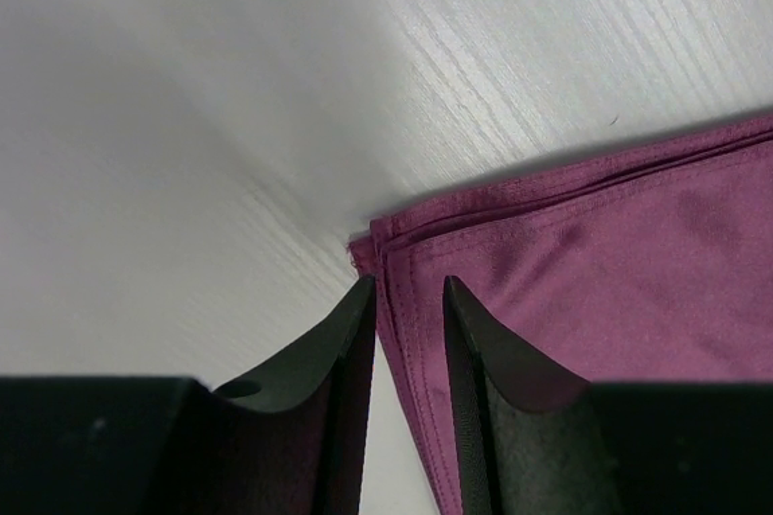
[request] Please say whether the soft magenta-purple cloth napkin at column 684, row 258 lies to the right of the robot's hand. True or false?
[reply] true
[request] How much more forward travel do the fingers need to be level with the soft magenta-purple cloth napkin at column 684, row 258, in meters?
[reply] 0.029 meters from the fingertips.
